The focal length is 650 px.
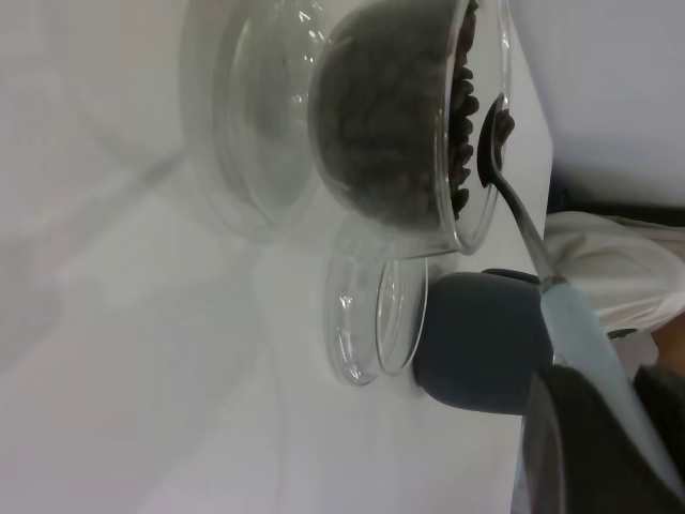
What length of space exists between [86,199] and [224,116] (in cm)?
6.7

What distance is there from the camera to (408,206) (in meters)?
0.206

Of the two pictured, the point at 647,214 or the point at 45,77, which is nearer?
the point at 45,77

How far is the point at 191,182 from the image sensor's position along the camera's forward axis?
21.3 centimetres

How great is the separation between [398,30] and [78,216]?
0.339 ft

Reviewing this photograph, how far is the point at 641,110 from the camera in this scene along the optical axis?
904mm

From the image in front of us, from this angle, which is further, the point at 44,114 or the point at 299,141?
the point at 299,141

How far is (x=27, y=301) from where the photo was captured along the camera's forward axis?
16.1 cm

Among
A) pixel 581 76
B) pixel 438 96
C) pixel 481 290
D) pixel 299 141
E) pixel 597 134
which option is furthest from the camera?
pixel 597 134

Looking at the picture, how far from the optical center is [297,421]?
299 mm

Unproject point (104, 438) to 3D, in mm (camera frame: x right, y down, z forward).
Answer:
(-70, 50, 190)

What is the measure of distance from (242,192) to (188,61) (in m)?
0.052

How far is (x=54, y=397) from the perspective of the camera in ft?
0.562

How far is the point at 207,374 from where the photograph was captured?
0.761 feet

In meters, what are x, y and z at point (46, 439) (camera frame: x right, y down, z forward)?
(-0.078, 0.045, 0.170)

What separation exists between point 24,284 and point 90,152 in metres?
0.039

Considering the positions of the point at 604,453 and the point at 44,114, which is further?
the point at 44,114

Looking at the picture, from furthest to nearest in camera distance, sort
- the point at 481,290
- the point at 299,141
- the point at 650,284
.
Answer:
the point at 650,284
the point at 481,290
the point at 299,141

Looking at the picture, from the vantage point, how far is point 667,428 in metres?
0.102

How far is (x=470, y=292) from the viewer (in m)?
0.433

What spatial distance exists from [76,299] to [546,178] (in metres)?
0.930

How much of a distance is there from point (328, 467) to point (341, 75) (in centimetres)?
20.9

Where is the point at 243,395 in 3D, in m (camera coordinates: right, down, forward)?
(-0.041, 0.051, 0.256)
